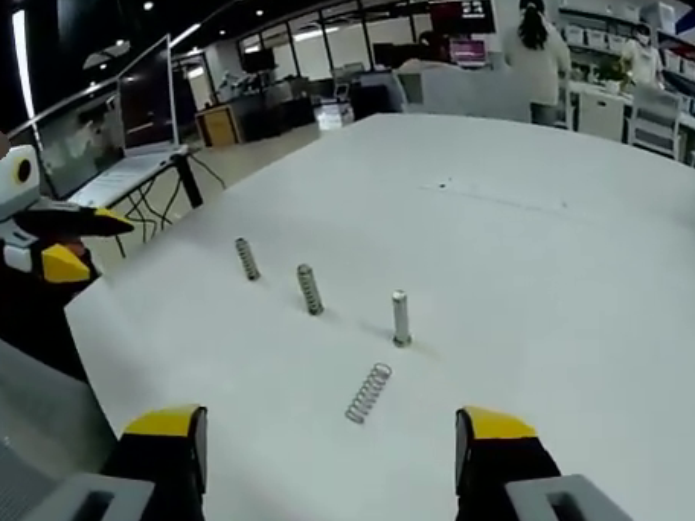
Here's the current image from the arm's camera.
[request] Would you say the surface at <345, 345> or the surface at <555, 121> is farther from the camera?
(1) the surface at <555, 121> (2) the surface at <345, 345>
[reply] (1) the surface at <555, 121>
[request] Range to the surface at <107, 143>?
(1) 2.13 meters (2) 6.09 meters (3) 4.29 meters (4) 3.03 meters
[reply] (3) 4.29 meters
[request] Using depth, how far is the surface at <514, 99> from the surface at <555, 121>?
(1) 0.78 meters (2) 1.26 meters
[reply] (2) 1.26 meters
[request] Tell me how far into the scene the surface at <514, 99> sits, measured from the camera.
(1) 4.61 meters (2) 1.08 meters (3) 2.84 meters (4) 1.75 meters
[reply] (2) 1.08 meters
